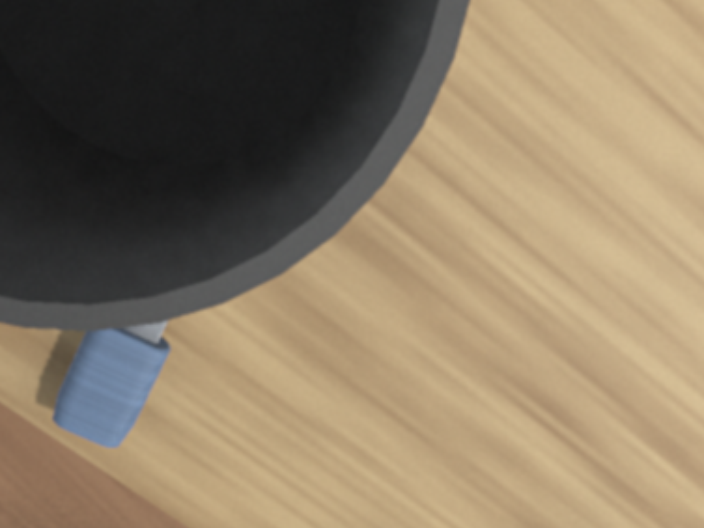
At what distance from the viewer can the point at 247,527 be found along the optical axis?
0.23 m

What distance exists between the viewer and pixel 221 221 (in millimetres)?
131

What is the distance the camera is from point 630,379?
22.3 cm

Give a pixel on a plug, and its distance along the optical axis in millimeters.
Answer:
(111, 383), 203 millimeters

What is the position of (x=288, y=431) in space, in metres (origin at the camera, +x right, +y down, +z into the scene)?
(-0.015, 0.040, 0.220)

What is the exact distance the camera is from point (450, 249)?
0.21 m

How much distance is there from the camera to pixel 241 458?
221 millimetres

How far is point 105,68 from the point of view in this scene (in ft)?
0.63

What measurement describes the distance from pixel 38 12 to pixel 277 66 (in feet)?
0.16

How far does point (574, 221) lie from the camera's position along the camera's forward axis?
0.697 ft

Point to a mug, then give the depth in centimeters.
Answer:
[60, 47], 19.2 centimeters

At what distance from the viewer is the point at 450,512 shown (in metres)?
0.23

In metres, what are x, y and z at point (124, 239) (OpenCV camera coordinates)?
(-0.032, -0.003, 0.129)
